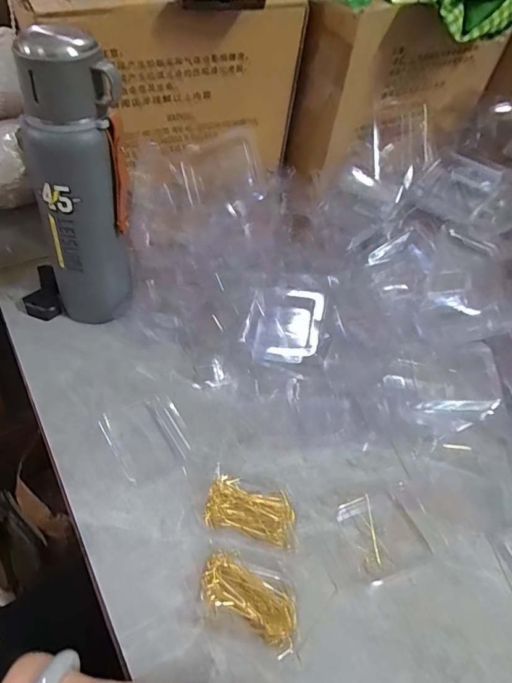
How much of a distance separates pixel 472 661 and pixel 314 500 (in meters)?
0.149

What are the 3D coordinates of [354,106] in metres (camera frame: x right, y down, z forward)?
(0.106, -0.266, 0.553)

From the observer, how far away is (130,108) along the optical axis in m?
0.488

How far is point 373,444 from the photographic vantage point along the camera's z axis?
1.464ft

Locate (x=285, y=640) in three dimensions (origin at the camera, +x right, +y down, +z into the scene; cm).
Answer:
(1.8, 20.2, 31.2)

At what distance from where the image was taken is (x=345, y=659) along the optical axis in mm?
330

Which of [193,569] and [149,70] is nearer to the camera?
[193,569]

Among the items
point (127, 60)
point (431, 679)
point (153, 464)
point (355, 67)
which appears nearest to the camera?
point (431, 679)

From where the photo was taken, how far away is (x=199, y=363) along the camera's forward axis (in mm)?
496

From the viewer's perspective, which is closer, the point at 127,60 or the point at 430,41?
the point at 127,60

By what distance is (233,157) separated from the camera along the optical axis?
529 millimetres

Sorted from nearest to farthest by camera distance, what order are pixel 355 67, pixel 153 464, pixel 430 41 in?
pixel 153 464 → pixel 355 67 → pixel 430 41

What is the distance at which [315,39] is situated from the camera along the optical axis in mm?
519

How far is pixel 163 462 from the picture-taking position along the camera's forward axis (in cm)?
40.9

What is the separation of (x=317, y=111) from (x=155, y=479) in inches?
17.79

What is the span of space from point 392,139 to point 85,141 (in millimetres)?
408

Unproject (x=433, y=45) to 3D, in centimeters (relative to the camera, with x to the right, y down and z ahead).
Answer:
(19.9, -34.2, 57.7)

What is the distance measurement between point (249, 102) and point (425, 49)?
0.212 meters

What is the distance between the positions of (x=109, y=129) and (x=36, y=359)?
247mm

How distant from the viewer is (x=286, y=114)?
0.572 metres

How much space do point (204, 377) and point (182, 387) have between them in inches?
1.02

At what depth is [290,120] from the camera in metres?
0.580

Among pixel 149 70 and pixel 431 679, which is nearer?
pixel 431 679
